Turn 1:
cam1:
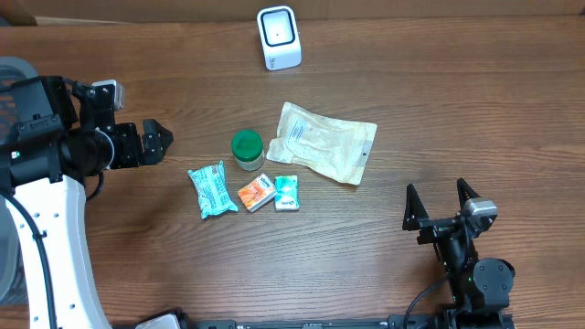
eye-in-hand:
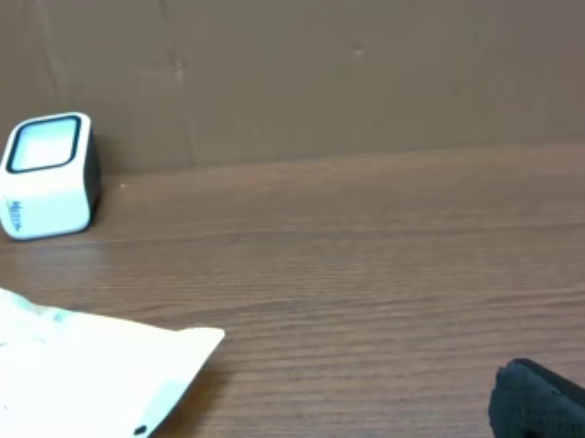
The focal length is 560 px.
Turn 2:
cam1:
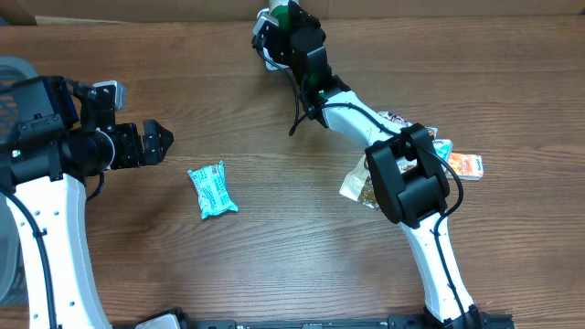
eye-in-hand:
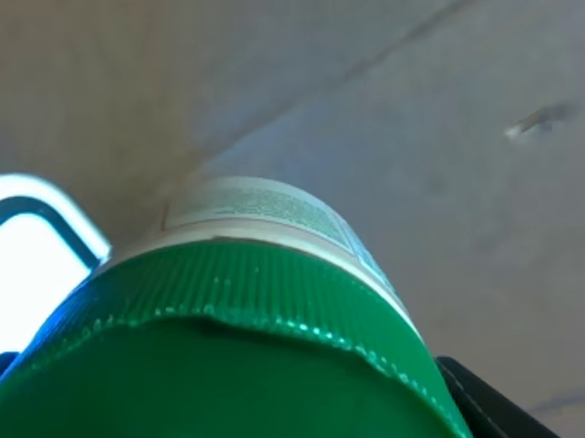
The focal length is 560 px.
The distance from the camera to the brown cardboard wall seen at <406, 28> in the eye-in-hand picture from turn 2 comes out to 0.185 m.
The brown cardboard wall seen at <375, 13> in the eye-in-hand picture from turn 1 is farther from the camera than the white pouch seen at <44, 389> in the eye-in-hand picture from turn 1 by 0.231 m.
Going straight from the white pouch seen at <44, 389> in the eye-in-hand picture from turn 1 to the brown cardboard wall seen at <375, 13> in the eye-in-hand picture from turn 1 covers 0.444 m.
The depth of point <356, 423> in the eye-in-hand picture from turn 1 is 0.315 m.
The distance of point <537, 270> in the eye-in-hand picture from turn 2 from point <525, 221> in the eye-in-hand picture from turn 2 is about 0.018 m.
